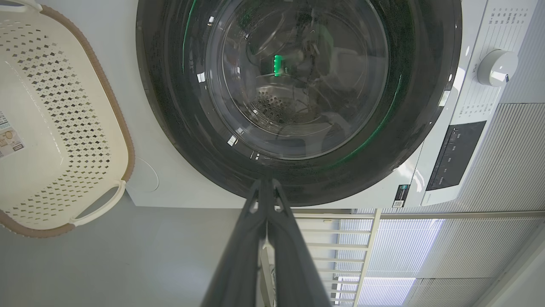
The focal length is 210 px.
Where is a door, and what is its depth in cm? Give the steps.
Position in the image: (408, 127)
Endpoints: (149, 103), (439, 103)
Size in the image = 439 - 149 = 290 px
Actual size ~ 42.6 cm
Distance = focal length * actual size / size in the image = 210 * 42.6 / 290 = 30.8 cm
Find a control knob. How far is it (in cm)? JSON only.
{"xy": [496, 68], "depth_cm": 26.5}
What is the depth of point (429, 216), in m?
1.323
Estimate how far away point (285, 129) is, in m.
0.384
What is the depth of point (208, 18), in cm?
30.1
